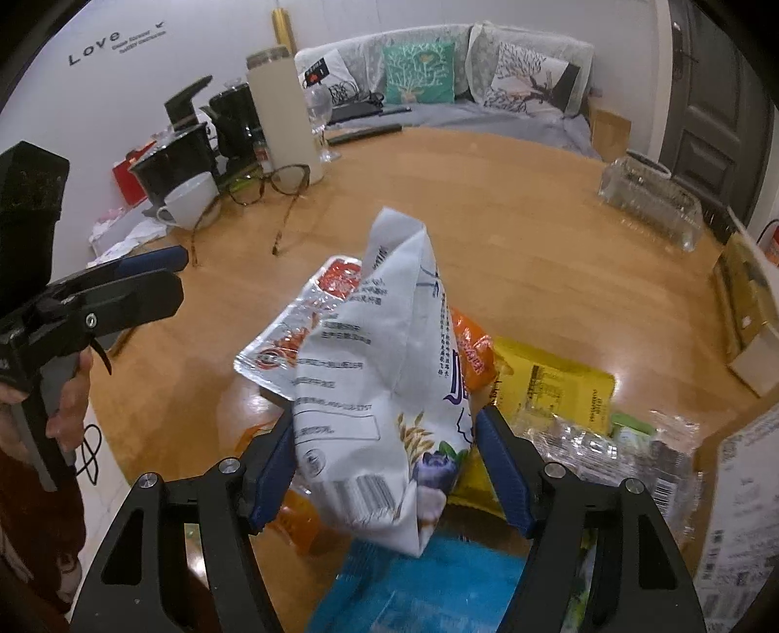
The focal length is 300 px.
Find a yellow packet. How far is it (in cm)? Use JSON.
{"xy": [550, 390], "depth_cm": 14.0}
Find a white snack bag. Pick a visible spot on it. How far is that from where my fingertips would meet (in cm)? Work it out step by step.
Where the fingertips would meet: at (391, 414), depth ≈ 12.9 cm
White snack bag: at (385, 370), depth ≈ 10.6 cm
Forward = object depth − fingertip depth = 10.6 − 12.9 = -2.3 cm
Right of the fingertips ≈ -0.2 cm
Down from the fingertips ≈ -2.3 cm
Straight-line distance = √(forward² + right² + down²) = √((-2.3)² + (-0.2)² + (-2.3)²) = 3.3 cm
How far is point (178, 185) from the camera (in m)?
0.355
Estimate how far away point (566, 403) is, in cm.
13.3
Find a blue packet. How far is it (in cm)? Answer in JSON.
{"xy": [429, 585], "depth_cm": 7.5}
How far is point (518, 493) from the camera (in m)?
0.069
